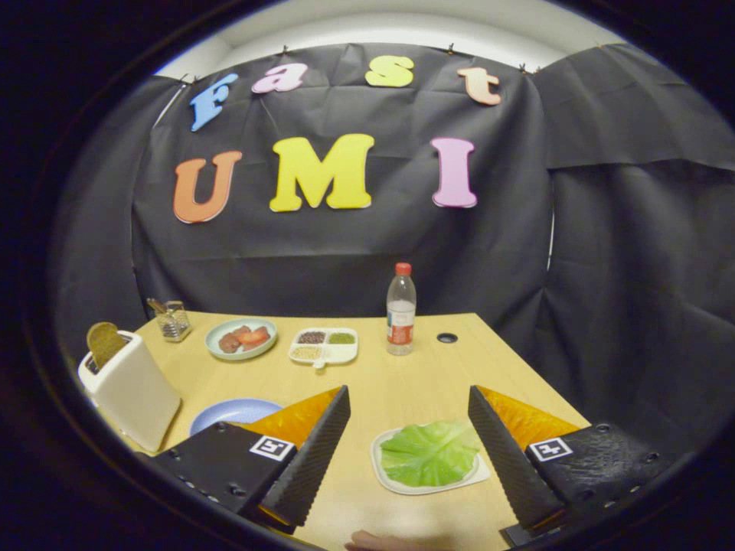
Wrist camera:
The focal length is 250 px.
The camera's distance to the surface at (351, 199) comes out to 80.5 cm.
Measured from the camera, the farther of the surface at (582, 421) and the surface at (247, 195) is the surface at (247, 195).
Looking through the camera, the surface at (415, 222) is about 81.8 cm away.
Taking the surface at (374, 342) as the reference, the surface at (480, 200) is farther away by 18.0 cm.
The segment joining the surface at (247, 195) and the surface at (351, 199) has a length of 39.3 cm.
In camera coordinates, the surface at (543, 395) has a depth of 31.9 cm.
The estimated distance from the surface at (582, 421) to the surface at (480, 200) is 83.8 cm.
